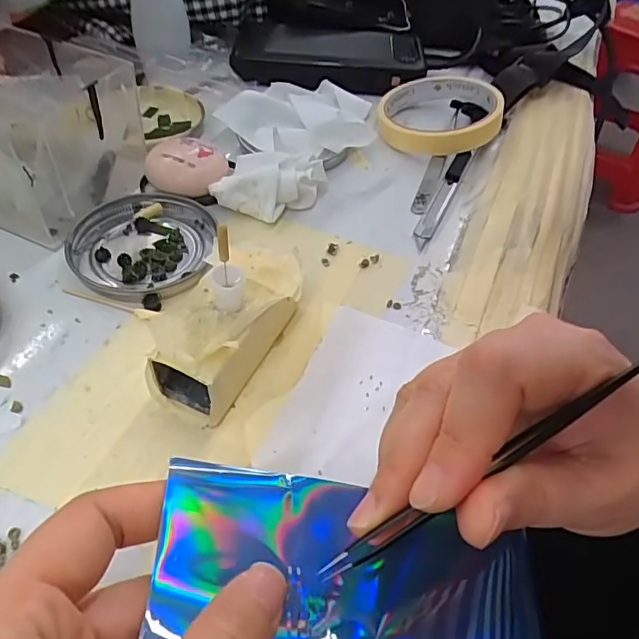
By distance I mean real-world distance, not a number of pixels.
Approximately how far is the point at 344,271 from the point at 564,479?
0.559 ft

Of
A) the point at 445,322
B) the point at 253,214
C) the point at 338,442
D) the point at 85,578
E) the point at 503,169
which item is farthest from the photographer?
the point at 503,169

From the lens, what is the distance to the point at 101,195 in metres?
0.31

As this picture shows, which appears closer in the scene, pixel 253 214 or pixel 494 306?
pixel 494 306

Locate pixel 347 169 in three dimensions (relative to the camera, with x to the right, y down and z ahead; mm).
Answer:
(19, -101, 360)

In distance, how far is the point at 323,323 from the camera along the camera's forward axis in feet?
0.87

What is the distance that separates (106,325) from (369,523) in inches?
6.60

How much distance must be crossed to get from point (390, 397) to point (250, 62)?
0.31m

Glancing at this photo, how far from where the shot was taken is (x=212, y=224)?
30.9 centimetres

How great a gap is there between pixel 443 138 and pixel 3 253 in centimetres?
27.6

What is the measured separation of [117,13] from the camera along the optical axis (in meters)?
0.44

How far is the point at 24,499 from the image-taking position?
20.1 centimetres

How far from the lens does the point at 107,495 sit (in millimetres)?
154

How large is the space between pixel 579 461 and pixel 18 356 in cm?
23.4

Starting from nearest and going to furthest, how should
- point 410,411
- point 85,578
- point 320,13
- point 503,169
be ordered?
point 85,578 < point 410,411 < point 503,169 < point 320,13

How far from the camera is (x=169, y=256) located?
0.951ft

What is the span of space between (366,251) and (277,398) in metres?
0.11

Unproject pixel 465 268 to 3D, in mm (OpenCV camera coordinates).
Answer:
(83, -29, 304)

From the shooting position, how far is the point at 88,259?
0.29 m

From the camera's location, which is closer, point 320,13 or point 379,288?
point 379,288

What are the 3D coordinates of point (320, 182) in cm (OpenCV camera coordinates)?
(0.1, -8.6, 33.7)

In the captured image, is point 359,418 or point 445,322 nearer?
point 359,418

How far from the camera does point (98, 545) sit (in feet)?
0.46
